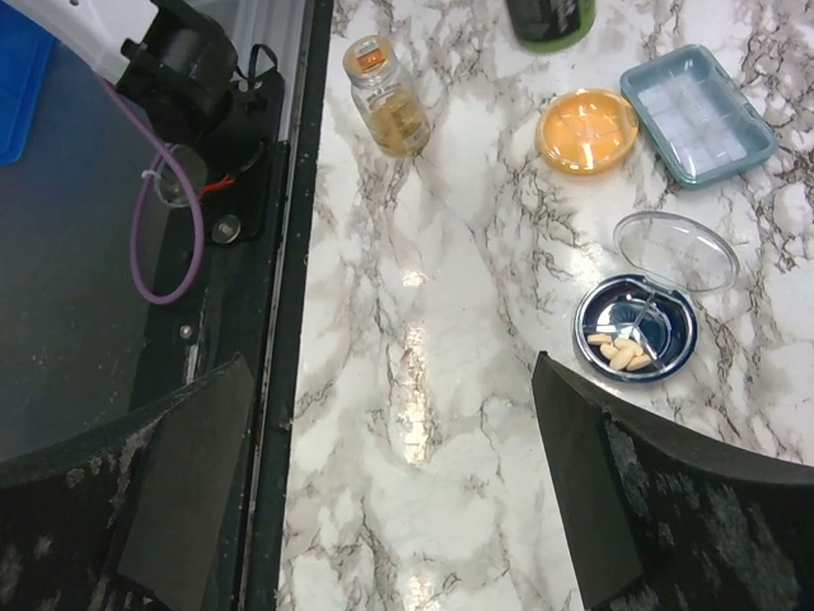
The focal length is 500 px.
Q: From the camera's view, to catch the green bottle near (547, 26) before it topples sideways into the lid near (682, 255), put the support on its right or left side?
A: Right.
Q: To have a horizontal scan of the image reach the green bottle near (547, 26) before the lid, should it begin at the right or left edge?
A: Left.
